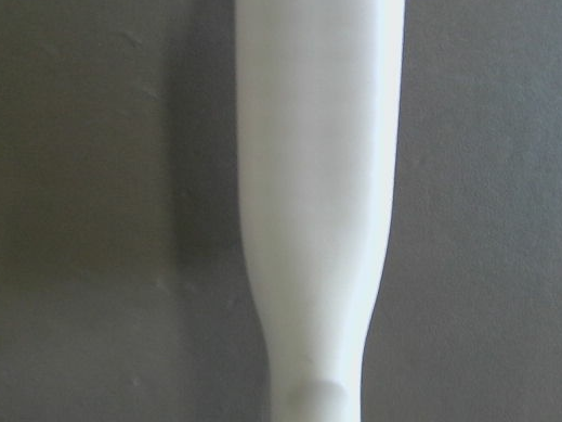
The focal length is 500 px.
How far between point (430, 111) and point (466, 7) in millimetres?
41

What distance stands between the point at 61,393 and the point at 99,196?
8.1 centimetres

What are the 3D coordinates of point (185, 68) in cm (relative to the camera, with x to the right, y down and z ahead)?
(-3.6, -5.4, 18.8)

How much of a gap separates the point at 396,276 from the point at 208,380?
0.086 m

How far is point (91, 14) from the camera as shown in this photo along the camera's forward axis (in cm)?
18.5

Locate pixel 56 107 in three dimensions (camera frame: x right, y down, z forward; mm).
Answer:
(-86, -39, 188)

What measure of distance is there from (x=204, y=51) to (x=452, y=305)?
0.139 metres

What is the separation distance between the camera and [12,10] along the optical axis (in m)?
0.183

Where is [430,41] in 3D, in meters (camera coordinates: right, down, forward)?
(0.057, -0.065, 0.191)

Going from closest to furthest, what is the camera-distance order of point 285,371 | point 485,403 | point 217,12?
point 285,371 → point 217,12 → point 485,403

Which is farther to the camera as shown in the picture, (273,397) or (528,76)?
(528,76)

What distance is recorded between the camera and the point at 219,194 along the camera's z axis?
195 millimetres

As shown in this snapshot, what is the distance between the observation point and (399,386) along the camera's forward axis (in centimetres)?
20.7

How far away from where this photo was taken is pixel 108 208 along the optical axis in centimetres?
19.3

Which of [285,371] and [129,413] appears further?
[129,413]

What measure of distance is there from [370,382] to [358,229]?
81 mm

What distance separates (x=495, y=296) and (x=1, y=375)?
20.0 centimetres

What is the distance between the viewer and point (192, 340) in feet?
0.658

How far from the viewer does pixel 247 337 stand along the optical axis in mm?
202

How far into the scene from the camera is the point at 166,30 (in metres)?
0.187

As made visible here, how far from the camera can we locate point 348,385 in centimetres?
15.4

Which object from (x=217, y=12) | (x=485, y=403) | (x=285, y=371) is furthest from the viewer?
(x=485, y=403)

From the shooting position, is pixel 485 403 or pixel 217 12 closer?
pixel 217 12
